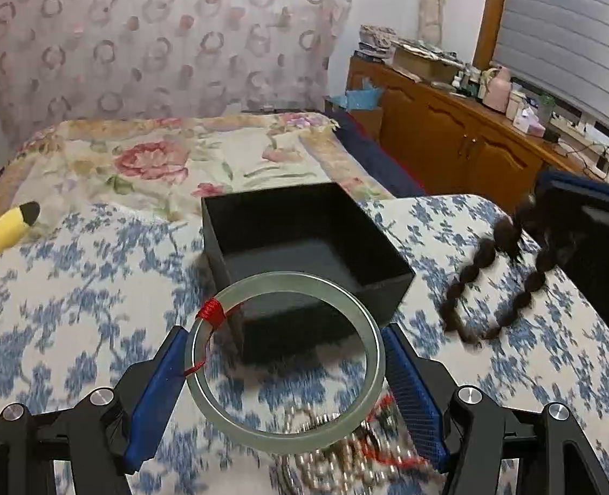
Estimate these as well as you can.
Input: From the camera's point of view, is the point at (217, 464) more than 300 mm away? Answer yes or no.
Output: no
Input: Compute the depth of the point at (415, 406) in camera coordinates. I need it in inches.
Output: 3.2 in
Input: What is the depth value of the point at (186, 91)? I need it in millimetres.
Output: 1786 mm
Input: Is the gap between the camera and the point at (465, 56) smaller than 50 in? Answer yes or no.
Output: no
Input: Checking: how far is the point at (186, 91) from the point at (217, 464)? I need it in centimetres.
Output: 206.5 cm
